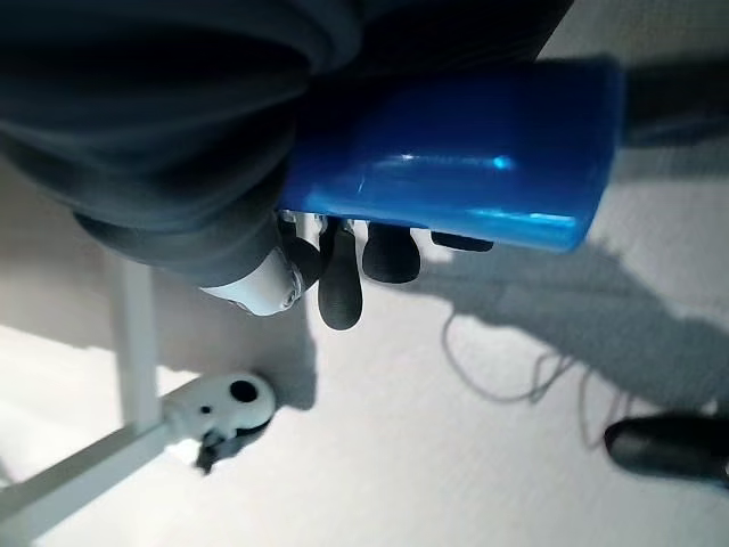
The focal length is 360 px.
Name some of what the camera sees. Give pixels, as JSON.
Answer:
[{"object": "blue crank handle", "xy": [457, 158]}]

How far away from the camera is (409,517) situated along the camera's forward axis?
0.502 meters

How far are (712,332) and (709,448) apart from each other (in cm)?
11.5

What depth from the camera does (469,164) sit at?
0.080 meters

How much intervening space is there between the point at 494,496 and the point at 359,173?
500 millimetres

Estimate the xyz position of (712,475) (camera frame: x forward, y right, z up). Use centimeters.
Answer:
(34.3, 35.8, -18.1)

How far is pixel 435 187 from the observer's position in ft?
0.282

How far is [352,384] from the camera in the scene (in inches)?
19.84

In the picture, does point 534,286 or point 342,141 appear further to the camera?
point 534,286

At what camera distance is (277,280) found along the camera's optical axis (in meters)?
0.101

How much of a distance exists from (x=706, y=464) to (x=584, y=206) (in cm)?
44.9

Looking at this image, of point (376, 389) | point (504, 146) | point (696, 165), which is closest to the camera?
point (504, 146)

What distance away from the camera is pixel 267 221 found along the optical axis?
7.9 centimetres

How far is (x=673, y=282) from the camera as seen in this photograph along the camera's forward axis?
1.196 feet

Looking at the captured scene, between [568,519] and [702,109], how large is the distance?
45.0 centimetres

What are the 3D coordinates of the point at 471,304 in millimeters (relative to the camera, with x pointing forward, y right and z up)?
(433, 150, -17)

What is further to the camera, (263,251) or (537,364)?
(537,364)

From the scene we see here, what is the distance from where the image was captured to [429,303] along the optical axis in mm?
447
